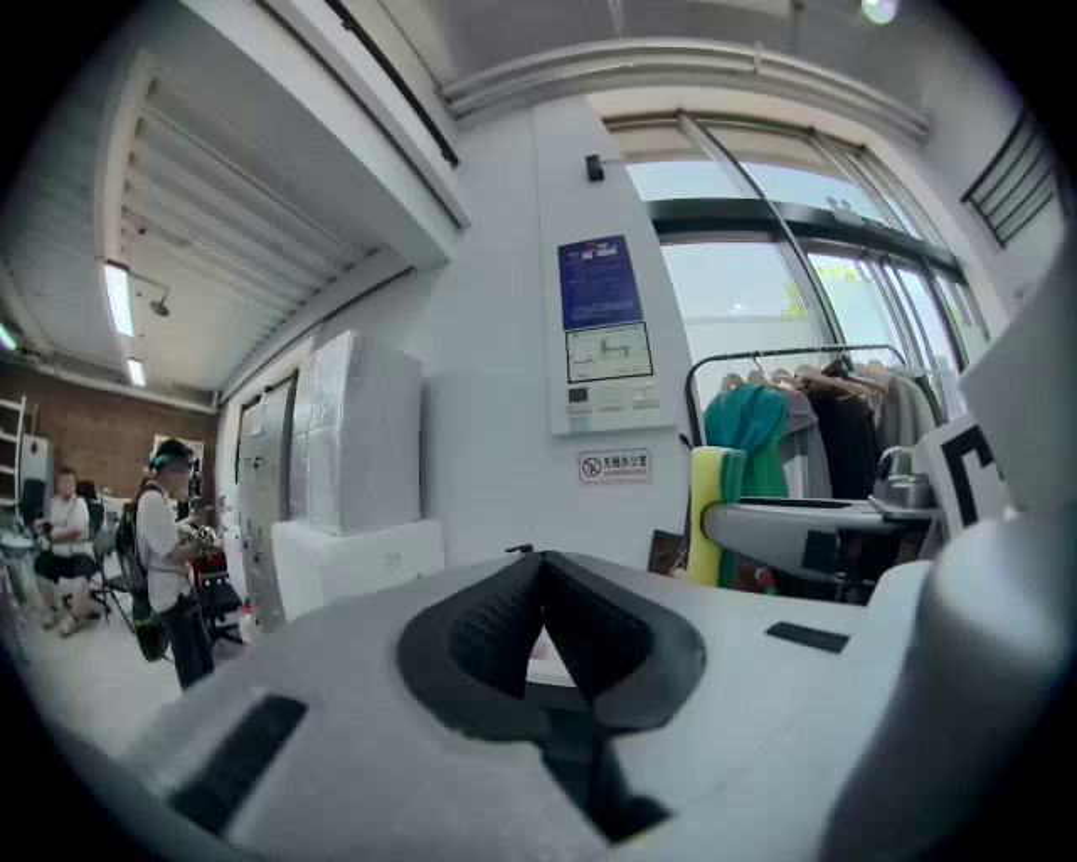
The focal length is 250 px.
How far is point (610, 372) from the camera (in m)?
0.862
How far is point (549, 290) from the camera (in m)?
1.002
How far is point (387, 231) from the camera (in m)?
0.991
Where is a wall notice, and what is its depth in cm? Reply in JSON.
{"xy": [603, 327], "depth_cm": 89.8}
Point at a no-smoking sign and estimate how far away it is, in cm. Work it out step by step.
Location: (615, 467)
Endpoints: (579, 467), (650, 465)
Size in pixels = √((650 − 579)² + (467 − 465)²) = 71 px
Actual size ≈ 24.4 cm
Depth = focal length × actual size / size in pixels = 250 × 24.4 / 71 = 85.9 cm
